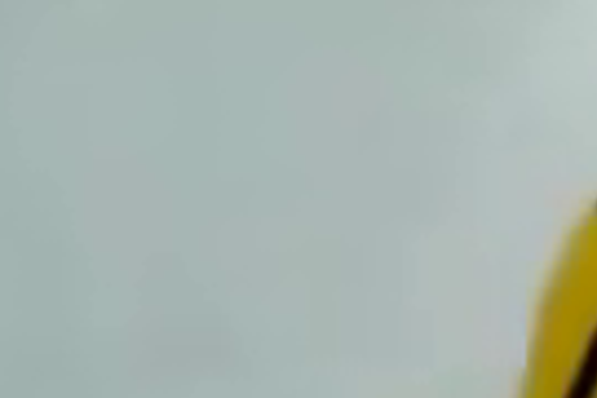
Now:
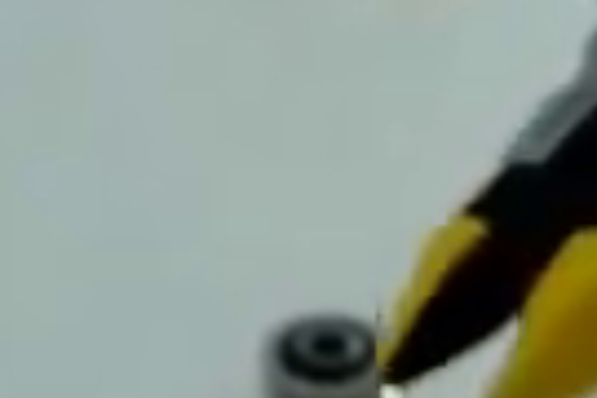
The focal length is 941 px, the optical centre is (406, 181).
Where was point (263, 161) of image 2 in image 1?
[197, 144]
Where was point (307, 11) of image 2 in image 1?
out of view
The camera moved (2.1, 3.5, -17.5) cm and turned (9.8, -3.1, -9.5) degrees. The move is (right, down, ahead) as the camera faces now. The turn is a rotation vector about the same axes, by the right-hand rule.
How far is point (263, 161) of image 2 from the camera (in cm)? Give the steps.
Match in image 1: (197, 144)
Lens distortion: small
With the camera's turn undone = (197, 144) rotated by (-9.8, 3.1, 9.5) degrees = (244, 275)
Disparity in y = 275 - 161 = 114 px
Pixels from centre = 275 - 181 = 94 px
Depth = (focal length * move down - pixels from centre * move ahead) / disparity = (941 * 3.5 - 94 * (-17.5)) / 114 = (3293.5 - (-1645)) / 114 = 4938.5 / 114 = 43.3 cm
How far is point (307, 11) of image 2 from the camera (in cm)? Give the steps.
Match in image 1: out of view, so can't triangulate
Depth by eye ≈ 61.3 cm
